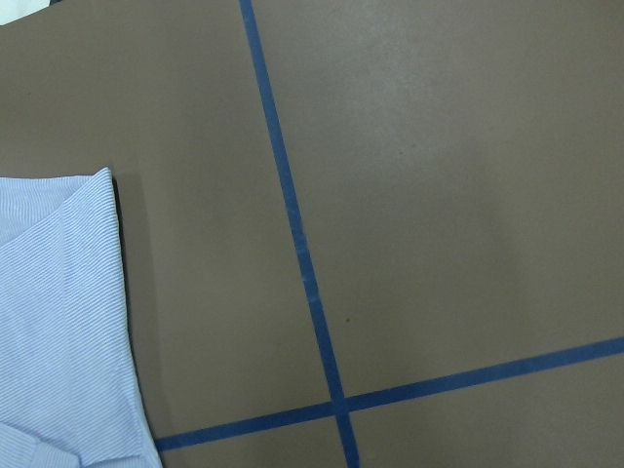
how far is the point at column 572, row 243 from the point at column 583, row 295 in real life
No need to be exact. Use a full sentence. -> The estimated distance from the point at column 572, row 243 to the point at column 583, row 295 is 4 cm.
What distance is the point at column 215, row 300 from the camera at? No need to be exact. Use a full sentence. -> The z-distance from the camera to the point at column 215, row 300 is 35 cm.
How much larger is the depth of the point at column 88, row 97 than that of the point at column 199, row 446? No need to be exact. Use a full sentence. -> The camera's distance to the point at column 88, row 97 is greater than its distance to the point at column 199, row 446 by 6 cm.
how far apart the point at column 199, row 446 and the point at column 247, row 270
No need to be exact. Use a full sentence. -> As the crow flies, the point at column 199, row 446 to the point at column 247, row 270 is 13 cm.
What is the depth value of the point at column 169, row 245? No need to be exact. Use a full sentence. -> From where the picture was taken, the point at column 169, row 245 is about 36 cm away.
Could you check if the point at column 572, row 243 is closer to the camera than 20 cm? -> No.
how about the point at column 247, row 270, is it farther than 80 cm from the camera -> No.
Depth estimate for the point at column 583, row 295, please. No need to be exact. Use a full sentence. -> The picture puts the point at column 583, row 295 at a depth of 30 cm.
